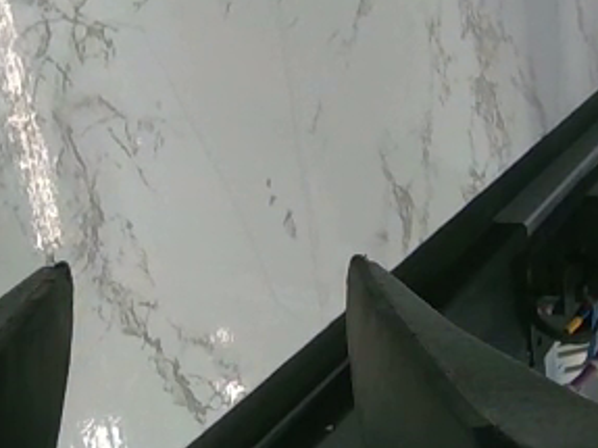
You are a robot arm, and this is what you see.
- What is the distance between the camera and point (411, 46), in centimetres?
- approximately 35.1cm
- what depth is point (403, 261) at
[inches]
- approximately 14.7in
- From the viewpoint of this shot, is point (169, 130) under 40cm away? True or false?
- true
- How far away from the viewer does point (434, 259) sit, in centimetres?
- approximately 40.3cm
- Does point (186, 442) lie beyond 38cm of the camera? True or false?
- false
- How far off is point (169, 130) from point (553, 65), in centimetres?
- approximately 34.0cm
